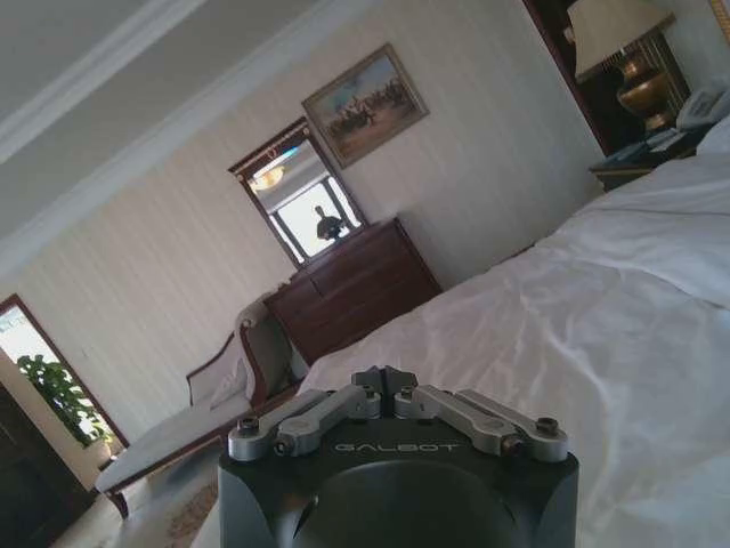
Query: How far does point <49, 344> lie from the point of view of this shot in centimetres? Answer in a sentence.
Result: Its depth is about 395 cm.
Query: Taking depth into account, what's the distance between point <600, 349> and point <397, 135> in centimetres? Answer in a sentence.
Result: My estimate is 290 cm.
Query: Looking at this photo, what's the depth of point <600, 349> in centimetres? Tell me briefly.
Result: Somewhere near 80 cm.
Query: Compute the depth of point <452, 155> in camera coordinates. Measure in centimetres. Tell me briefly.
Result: 342 cm from the camera.
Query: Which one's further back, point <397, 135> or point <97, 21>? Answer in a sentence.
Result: Point <397, 135> is more distant.
